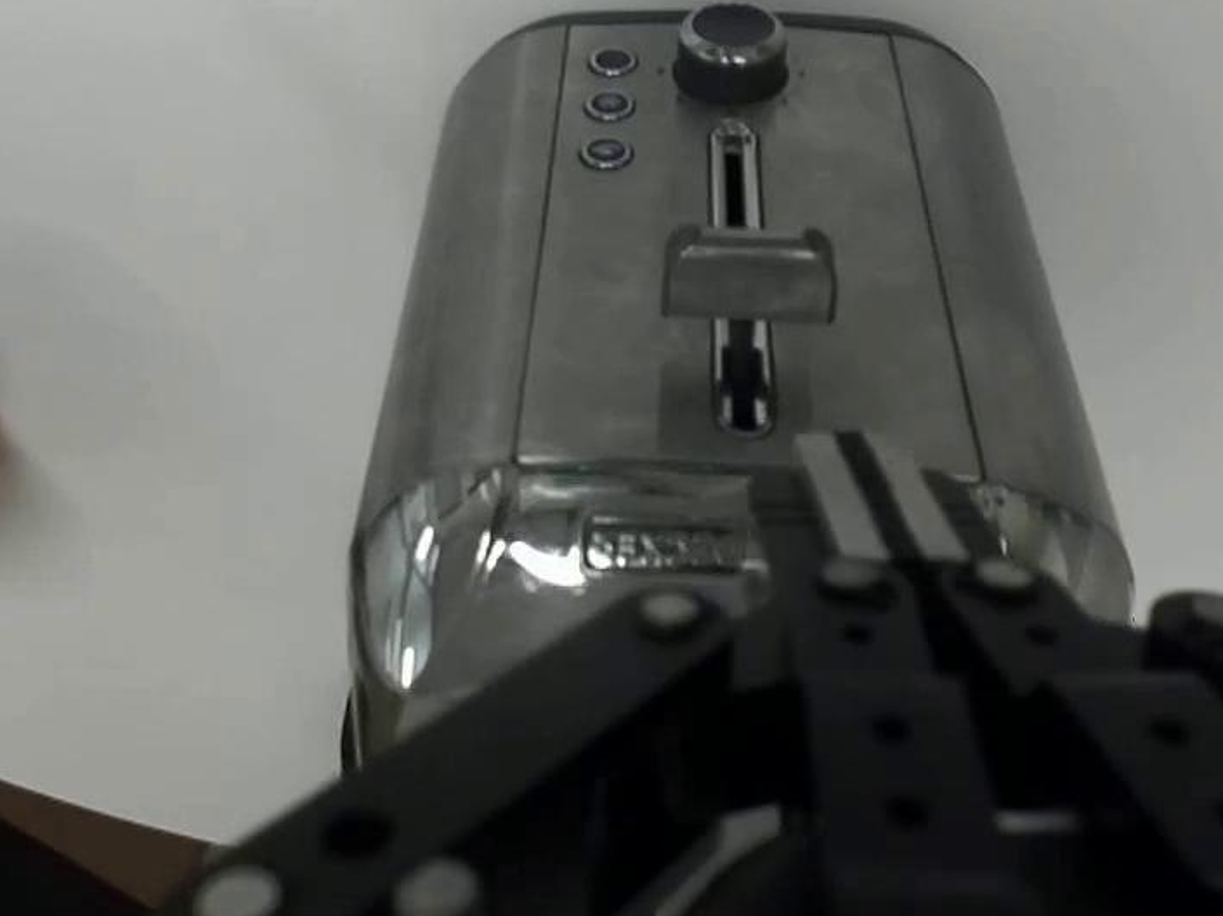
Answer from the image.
From the image, the width of the round knob is estimated at 2 cm.
From the viewpoint of this photo, the round knob is 28 cm away.
